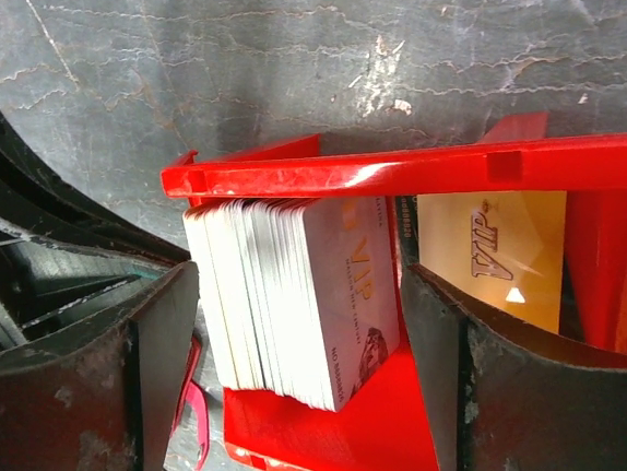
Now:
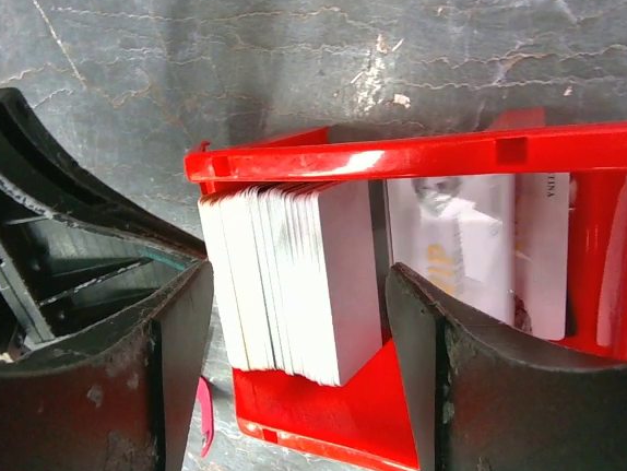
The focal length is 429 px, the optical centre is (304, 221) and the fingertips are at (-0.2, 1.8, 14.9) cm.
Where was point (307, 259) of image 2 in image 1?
[294, 276]
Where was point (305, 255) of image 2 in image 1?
[292, 272]
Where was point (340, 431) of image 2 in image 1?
[335, 459]
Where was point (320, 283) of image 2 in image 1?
[309, 302]
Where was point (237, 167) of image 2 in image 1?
[214, 182]
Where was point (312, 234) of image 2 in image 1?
[299, 251]
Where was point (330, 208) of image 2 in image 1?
[317, 224]
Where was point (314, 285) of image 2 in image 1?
[302, 304]
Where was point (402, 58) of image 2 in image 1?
[403, 61]
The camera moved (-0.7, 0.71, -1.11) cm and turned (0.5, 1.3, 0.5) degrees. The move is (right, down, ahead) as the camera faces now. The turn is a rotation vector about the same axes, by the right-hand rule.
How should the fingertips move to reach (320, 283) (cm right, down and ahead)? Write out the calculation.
In image 1: (309, 302)
Lens distortion: small
Without the rotation = (309, 302) rotated by (-0.5, -1.3, -0.5) degrees = (300, 306)
Disparity in y = 306 - 283 = 23 px
Pixels from centre = 306 - 221 = 85 px
Depth = (focal length * move down - pixels from centre * move ahead) / disparity = (429 * 0.71 - 85 * (-1.11)) / 23 = (304.59 - (-94.35)) / 23 = 398.94 / 23 = 17.3 cm
Right of the camera = (x - centre x) * depth / focal length = (320 - 304) * 17.3 / 429 = 0.6 cm
Down from the camera = (y - centre y) * depth / focal length = (283 - 221) * 17.3 / 429 = 2.5 cm
Offset = (right, down, depth) - fingertips = (0.6, 2.5, 17.3) - (-0.2, 1.8, 14.9) = (0.8, 0.7, 2.4) cm
If I closed now, would that point be between the fingertips? no
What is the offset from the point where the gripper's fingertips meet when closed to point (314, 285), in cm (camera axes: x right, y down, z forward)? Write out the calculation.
In image 1: (302, 304)
Lens distortion: small
Without the rotation = (302, 304) rotated by (-0.5, -1.3, -0.5) degrees = (293, 308)
Disparity in y = 308 - 285 = 23 px
Pixels from centre = 308 - 221 = 87 px
Depth = (focal length * move down - pixels from centre * move ahead) / disparity = (429 * 0.71 - 87 * (-1.11)) / 23 = (304.59 - (-96.57)) / 23 = 401.16 / 23 = 17.4 cm
Right of the camera = (x - centre x) * depth / focal length = (314 - 304) * 17.4 / 429 = 0.4 cm
Down from the camera = (y - centre y) * depth / focal length = (285 - 221) * 17.4 / 429 = 2.6 cm
Offset = (right, down, depth) - fingertips = (0.4, 2.6, 17.4) - (-0.2, 1.8, 14.9) = (0.6, 0.8, 2.5) cm
If I closed now, would that point be between the fingertips? no
